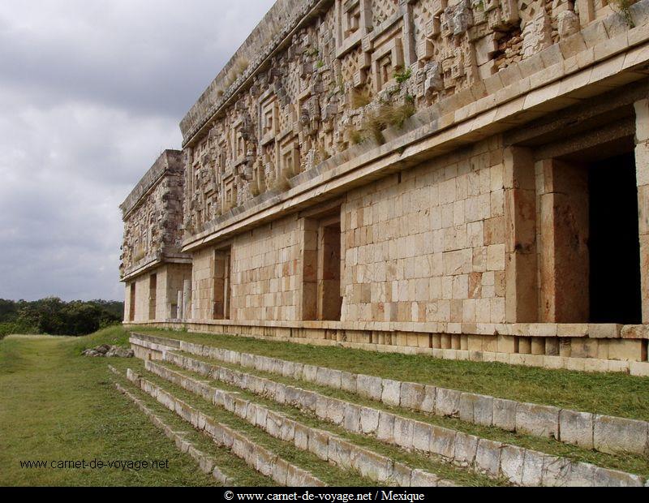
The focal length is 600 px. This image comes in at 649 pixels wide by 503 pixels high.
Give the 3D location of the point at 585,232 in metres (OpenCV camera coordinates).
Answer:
(2.64, -0.19, 6.07)

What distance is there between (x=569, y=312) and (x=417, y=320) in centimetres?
182

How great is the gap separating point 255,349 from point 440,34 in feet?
16.6

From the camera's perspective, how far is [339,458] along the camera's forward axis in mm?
4137

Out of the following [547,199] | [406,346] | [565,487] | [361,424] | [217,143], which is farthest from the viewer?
[217,143]

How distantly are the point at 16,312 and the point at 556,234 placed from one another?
58730mm

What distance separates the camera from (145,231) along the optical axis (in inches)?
1046

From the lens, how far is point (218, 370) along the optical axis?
26.2 ft

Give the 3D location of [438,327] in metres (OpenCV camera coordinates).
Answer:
(1.26, 0.84, 6.64)

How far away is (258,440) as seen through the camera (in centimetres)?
499

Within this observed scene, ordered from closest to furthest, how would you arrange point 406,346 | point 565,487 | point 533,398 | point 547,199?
point 565,487
point 533,398
point 547,199
point 406,346

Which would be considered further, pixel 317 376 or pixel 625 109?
pixel 317 376

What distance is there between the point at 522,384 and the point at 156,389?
19.6ft

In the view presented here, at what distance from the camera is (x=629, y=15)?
15.2ft

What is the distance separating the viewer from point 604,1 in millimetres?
5082

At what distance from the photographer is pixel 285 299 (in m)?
11.1

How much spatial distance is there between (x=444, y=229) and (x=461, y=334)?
1.23 m

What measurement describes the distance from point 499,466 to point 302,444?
1904 mm

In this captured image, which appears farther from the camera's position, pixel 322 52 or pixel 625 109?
pixel 322 52

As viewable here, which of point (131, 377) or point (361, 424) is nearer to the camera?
point (361, 424)

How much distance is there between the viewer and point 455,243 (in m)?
6.62

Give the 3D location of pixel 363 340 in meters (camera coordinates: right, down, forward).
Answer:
(0.53, 1.22, 8.21)

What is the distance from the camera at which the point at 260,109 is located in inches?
512
